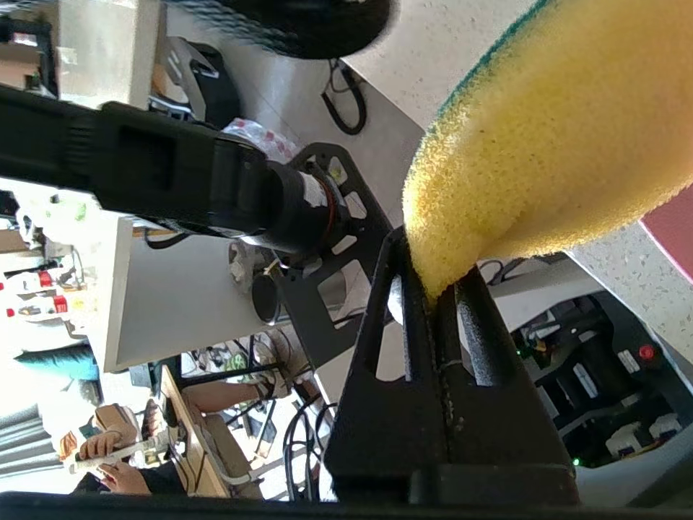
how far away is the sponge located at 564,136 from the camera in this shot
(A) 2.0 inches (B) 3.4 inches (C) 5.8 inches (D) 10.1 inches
(B) 3.4 inches
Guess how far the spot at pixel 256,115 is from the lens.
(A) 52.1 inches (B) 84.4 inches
(B) 84.4 inches
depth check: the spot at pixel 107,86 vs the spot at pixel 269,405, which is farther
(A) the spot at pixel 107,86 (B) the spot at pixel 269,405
(B) the spot at pixel 269,405
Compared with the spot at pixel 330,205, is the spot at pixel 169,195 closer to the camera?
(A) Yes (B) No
(A) Yes
